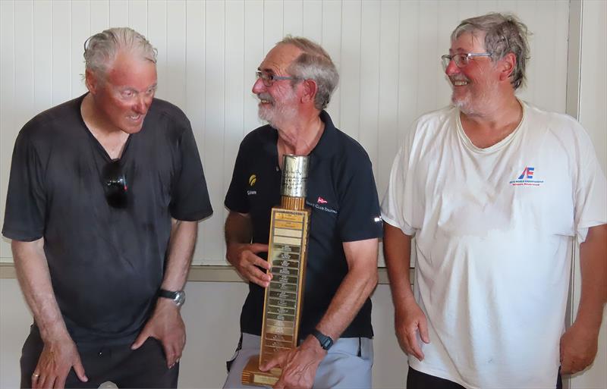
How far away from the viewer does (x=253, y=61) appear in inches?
95.0

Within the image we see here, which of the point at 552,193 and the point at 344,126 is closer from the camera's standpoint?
the point at 552,193

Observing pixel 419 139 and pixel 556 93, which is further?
pixel 556 93

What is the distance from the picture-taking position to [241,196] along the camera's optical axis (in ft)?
7.16

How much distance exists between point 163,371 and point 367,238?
777 millimetres

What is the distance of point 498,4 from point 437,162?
2.65ft

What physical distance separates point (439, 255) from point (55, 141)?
119 cm

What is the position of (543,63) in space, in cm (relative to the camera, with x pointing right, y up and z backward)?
(90, 49, -239)

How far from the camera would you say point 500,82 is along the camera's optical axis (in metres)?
1.94

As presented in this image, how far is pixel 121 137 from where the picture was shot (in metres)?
1.93

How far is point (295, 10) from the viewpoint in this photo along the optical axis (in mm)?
2395

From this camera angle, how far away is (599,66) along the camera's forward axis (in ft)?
7.58

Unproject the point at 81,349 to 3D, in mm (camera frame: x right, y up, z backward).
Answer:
(-683, -477, -1959)

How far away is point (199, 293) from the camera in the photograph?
2518mm

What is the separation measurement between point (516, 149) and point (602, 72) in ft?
2.23

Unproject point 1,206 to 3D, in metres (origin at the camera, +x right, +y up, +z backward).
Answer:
(-1.17, -0.05, -2.46)

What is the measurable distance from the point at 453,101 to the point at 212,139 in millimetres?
948

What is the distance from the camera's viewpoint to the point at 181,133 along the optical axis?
2.02m

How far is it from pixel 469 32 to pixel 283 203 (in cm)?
77

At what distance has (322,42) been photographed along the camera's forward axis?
2396 mm

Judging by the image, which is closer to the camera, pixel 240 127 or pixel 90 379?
pixel 90 379
